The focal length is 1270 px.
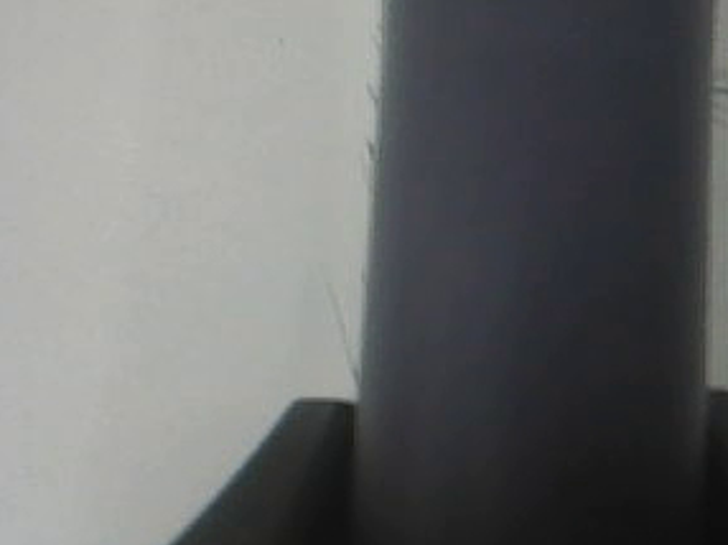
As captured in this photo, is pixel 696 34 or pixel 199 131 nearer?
pixel 696 34

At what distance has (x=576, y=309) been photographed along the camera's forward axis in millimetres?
97

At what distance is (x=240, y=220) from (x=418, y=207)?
14.1cm

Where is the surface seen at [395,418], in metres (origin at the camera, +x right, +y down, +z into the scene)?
(0.003, 0.011, 0.101)

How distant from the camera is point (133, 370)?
0.245 m

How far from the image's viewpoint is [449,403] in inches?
3.87

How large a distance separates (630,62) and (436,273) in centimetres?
2.3

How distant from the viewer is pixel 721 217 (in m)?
0.232

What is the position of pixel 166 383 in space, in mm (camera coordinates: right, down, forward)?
(-36, 20, 245)

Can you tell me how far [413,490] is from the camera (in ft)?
0.325

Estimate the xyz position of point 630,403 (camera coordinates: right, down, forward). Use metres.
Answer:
(0.020, 0.010, 0.098)

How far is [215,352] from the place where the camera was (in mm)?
243

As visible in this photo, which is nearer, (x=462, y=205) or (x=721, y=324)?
(x=462, y=205)

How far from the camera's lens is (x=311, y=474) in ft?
0.335

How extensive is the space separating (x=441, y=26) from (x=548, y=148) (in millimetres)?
14

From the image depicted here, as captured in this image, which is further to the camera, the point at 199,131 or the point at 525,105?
the point at 199,131

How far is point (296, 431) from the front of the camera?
0.362ft

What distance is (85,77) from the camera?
0.239 metres
